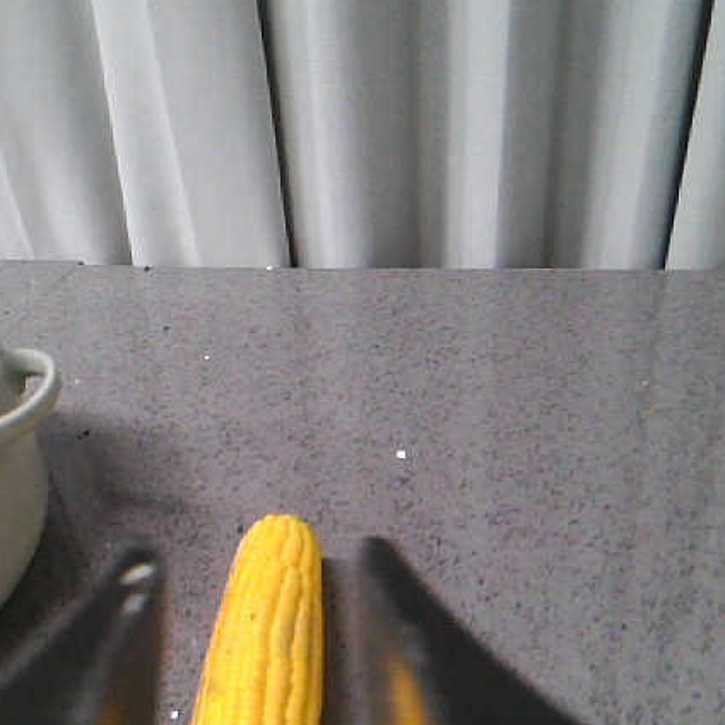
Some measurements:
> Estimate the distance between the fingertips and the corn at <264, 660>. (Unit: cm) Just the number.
21.9
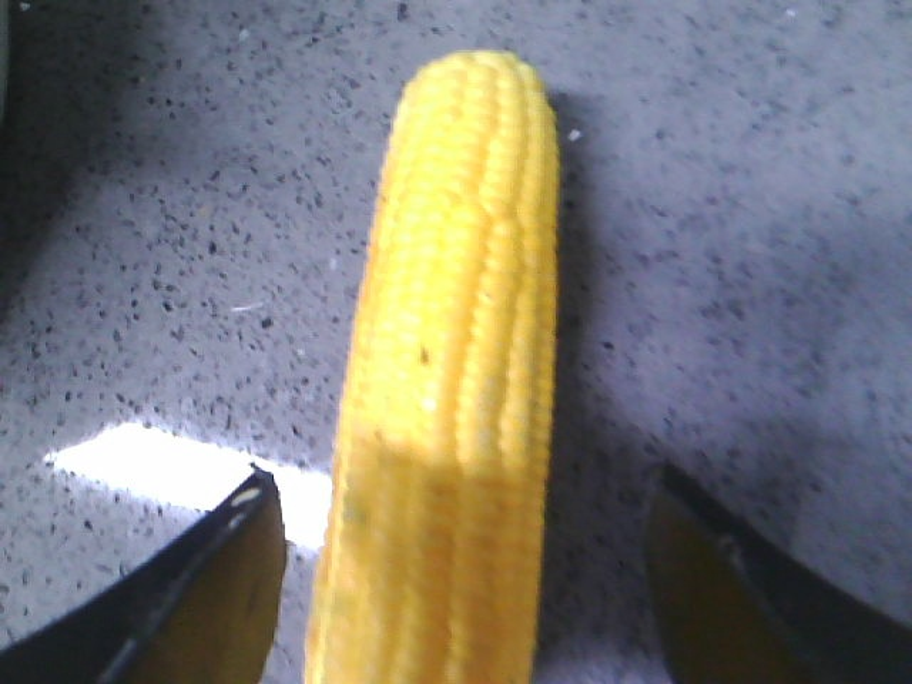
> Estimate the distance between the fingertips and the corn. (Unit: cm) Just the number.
3.3
